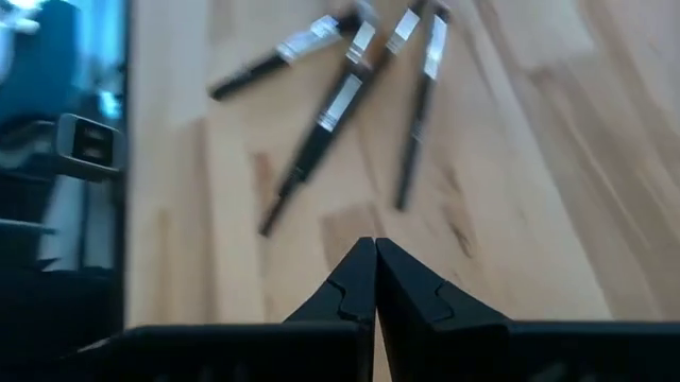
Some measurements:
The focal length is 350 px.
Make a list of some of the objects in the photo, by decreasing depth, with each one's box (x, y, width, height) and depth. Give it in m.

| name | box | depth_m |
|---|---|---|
| black pen | [210, 7, 151, 94] | 0.249 |
| black pen | [259, 0, 166, 236] | 0.239 |
| black pen | [395, 3, 54, 207] | 0.218 |

